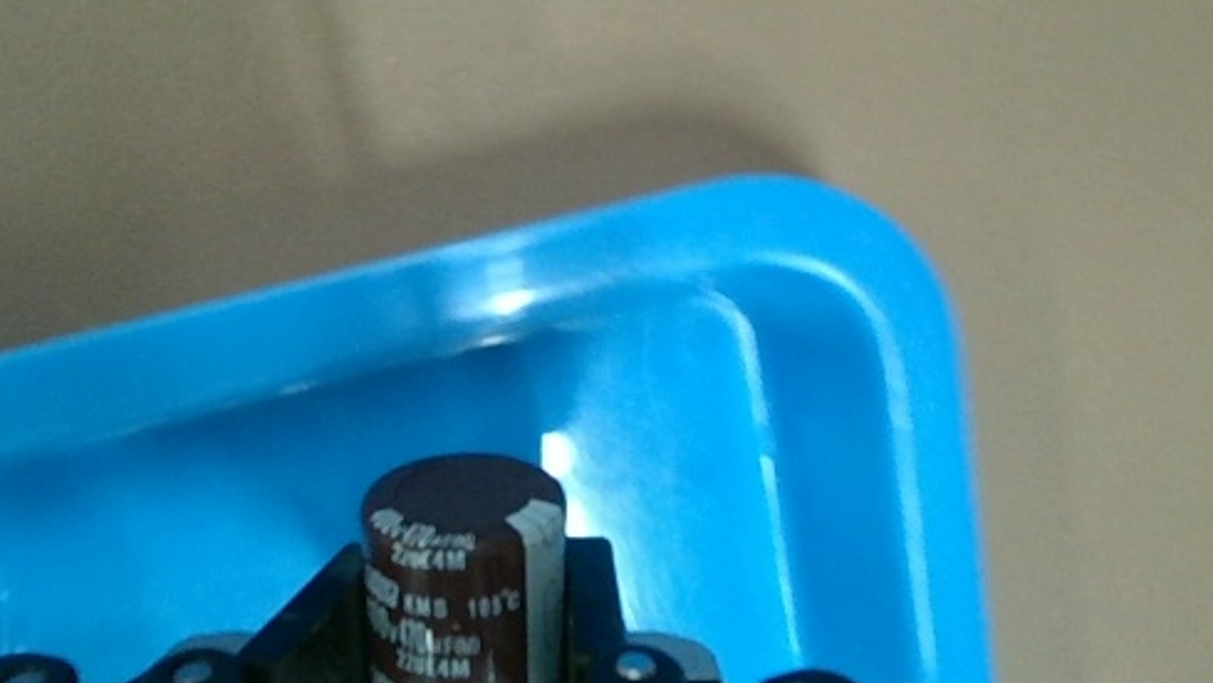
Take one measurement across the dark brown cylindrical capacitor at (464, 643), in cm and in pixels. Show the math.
Actual size ≈ 2.7 cm
Endpoints: (367, 643), (560, 643)
Apparent size = 560 - 367 = 193 px
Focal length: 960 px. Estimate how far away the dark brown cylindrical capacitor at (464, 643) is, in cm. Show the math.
Depth = focal length * actual size / apparent size = 960 * 2.7 / 193 = 13.4 cm
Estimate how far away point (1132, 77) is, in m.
0.19
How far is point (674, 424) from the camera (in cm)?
18.3
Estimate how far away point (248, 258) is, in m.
0.16
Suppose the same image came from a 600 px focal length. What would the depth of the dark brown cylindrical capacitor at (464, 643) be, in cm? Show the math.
Depth = focal length * actual size / apparent size = 600 * 2.7 / 193 = 8.4 cm
